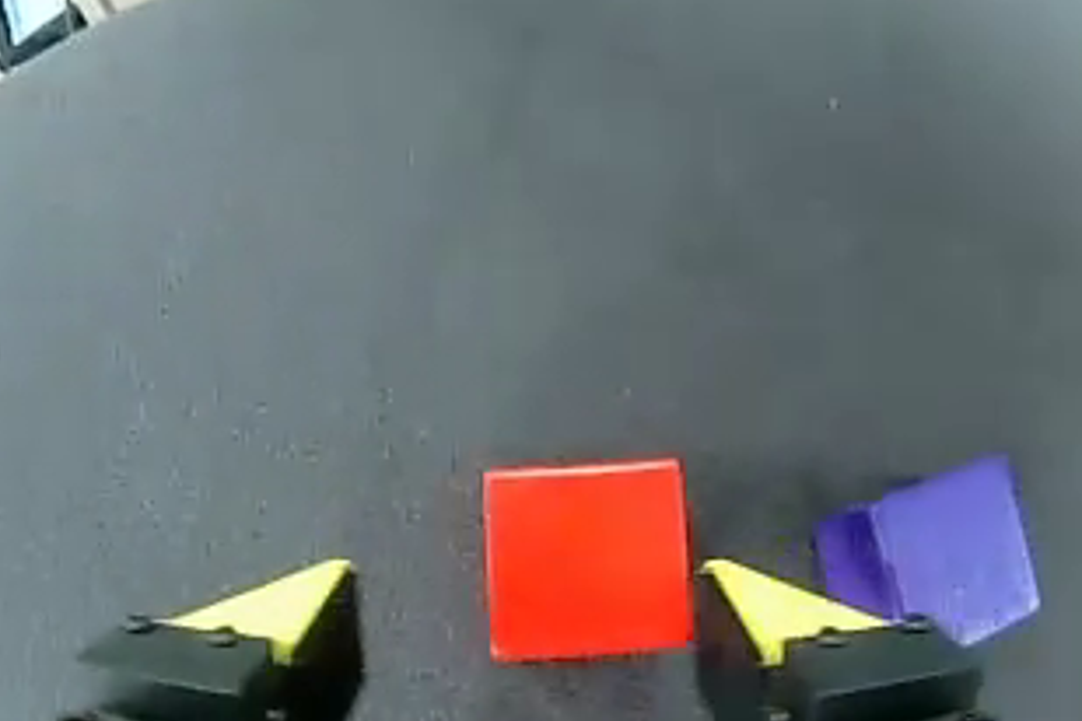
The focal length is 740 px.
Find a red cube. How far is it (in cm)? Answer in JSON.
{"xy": [586, 561], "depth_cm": 10.6}
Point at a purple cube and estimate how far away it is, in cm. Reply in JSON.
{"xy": [936, 554], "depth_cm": 10.6}
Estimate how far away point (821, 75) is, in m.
0.177
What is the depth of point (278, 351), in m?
0.147
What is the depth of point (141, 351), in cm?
14.5
